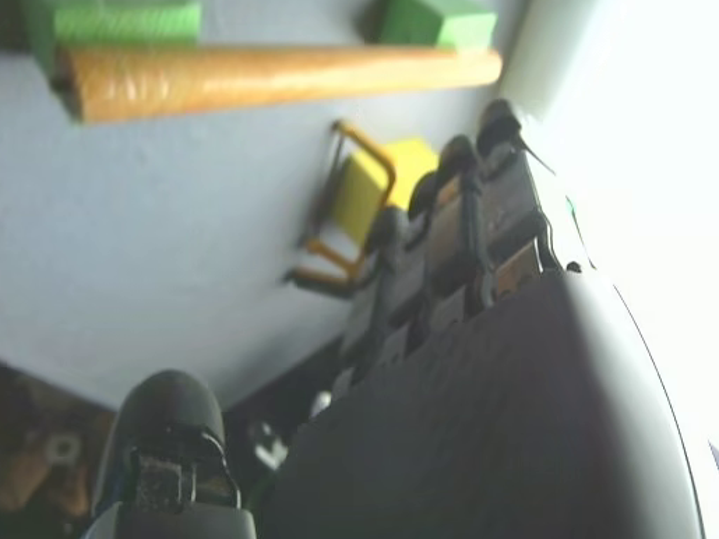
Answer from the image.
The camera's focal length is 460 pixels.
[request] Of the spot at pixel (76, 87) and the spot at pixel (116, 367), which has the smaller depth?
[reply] The spot at pixel (76, 87).
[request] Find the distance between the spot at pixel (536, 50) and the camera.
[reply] 519 mm.
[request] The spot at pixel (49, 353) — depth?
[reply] 439 mm.
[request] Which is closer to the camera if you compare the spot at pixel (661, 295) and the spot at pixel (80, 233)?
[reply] The spot at pixel (80, 233).
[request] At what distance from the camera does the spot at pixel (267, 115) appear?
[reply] 377 mm.
